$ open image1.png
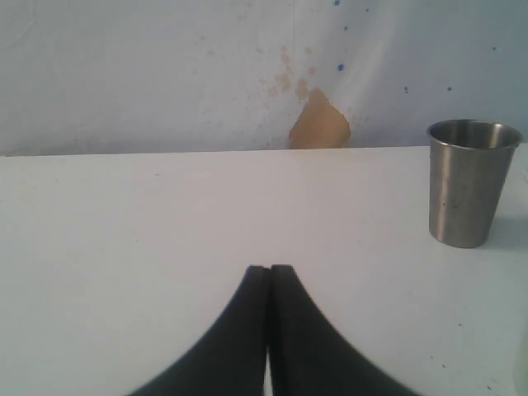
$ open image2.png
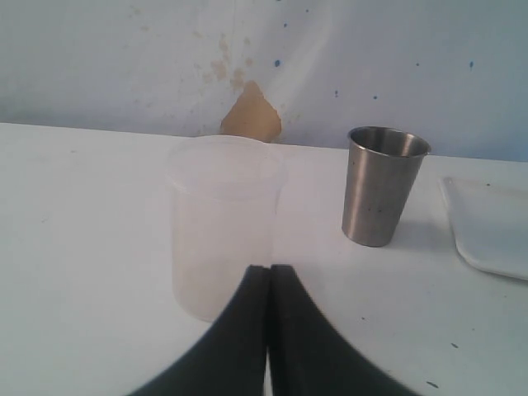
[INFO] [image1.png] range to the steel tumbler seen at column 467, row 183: 39.9 centimeters.
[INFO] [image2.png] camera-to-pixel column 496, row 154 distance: 80.4 centimeters.
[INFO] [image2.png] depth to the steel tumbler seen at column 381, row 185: 42.5 centimeters.
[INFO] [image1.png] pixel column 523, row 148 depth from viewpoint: 68.6 centimeters.
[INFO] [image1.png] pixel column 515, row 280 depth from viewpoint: 39.0 centimeters.
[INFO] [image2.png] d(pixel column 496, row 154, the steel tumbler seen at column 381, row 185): 50.8 centimeters.
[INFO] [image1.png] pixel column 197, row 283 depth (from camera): 42.5 centimeters.
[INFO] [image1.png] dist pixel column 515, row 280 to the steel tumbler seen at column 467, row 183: 10.2 centimeters.
